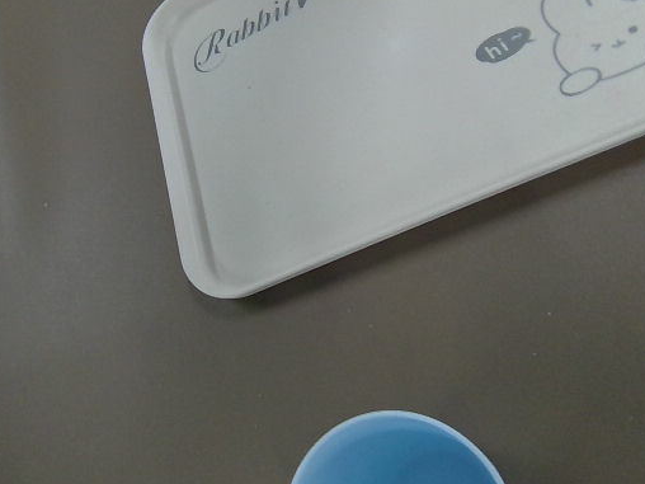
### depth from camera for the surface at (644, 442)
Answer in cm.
23.4

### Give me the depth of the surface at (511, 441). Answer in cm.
25.2

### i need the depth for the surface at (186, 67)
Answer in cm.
38.5

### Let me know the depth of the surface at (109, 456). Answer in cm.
32.4

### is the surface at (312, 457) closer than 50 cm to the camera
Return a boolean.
True

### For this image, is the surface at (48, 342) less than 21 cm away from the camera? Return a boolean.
False

